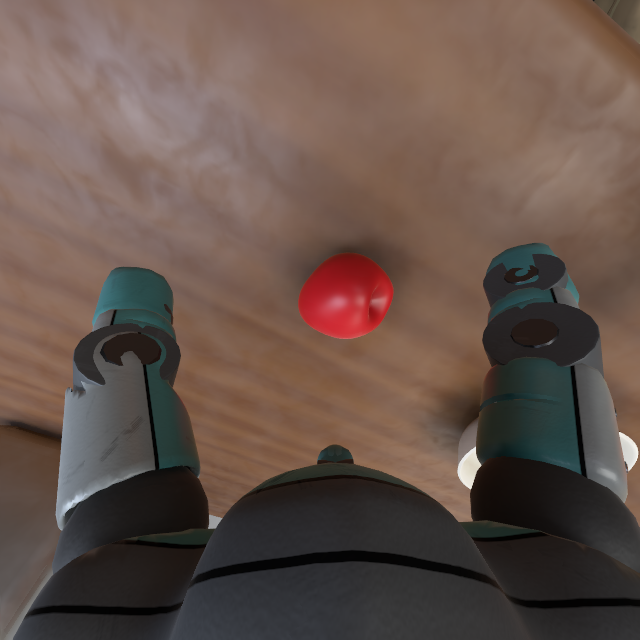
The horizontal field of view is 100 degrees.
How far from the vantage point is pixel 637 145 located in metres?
0.152

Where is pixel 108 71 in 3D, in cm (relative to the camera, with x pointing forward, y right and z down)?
(15.5, -12.3, -14.4)

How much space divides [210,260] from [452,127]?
7.48 inches

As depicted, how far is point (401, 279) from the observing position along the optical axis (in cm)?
21.4

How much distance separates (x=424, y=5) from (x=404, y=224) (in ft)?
0.341

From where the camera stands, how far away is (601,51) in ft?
0.437

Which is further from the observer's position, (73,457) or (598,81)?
(598,81)

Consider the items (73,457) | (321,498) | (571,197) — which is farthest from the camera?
(571,197)

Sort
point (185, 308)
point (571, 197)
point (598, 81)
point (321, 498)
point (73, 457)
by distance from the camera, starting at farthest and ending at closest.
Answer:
point (185, 308), point (571, 197), point (598, 81), point (73, 457), point (321, 498)

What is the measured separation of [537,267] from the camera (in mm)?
82

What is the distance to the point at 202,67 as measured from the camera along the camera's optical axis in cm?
15.0

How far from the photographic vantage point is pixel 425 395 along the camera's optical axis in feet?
0.956

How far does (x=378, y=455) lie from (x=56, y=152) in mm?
443

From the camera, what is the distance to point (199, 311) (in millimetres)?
253

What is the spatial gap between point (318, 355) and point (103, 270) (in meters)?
0.209

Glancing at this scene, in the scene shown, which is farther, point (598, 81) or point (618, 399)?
point (618, 399)

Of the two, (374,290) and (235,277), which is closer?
(374,290)

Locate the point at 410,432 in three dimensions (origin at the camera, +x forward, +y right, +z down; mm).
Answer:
(334, 113, 140)

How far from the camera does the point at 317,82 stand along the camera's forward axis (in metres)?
0.149

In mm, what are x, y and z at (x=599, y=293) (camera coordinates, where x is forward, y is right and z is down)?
(205, 214, -20)

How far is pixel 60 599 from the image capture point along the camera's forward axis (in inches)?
1.39

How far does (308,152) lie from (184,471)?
17.9 cm

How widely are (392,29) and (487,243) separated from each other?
0.136m
